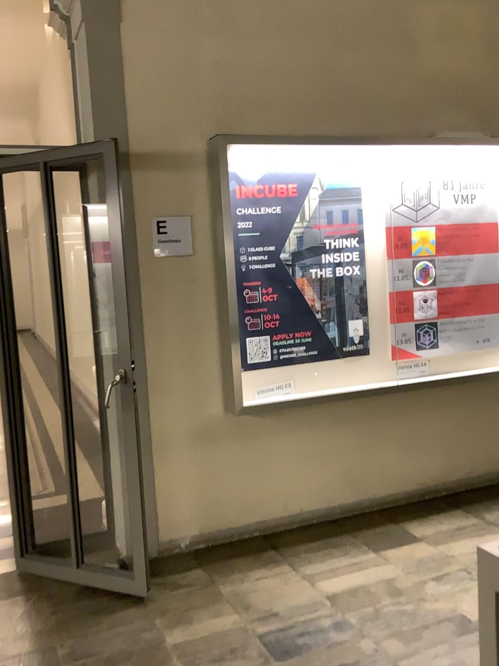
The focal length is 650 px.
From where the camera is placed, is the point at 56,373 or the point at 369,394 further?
the point at 369,394

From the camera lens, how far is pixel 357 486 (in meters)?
3.98

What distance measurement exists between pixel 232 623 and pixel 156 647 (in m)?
0.34

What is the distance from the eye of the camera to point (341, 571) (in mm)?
3243

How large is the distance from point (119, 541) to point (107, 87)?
7.48 ft

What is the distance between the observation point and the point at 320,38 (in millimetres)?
3656

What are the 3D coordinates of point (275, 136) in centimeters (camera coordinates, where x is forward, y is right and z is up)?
(362, 14, 110)

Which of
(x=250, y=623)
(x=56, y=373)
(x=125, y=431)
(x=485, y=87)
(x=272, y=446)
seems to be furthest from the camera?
(x=485, y=87)

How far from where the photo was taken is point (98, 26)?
3.18m

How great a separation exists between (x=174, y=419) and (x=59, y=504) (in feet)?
2.40

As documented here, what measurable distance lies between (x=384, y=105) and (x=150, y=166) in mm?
1489

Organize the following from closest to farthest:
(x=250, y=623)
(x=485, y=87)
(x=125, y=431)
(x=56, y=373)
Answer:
(x=250, y=623), (x=125, y=431), (x=56, y=373), (x=485, y=87)

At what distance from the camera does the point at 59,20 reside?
3.50 m

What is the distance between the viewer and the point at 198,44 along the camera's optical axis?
11.2 ft

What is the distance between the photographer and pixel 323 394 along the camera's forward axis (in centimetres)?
378

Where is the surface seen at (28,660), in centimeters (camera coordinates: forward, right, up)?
(260, -88, -130)

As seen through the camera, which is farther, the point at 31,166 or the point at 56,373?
the point at 56,373

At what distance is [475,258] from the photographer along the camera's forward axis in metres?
4.13

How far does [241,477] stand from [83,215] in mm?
1674

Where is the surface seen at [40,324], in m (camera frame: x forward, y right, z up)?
(3.50, -1.13, 0.04)

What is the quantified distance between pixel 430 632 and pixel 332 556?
82 cm

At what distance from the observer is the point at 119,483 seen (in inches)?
119

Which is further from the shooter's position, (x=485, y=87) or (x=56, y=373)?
(x=485, y=87)
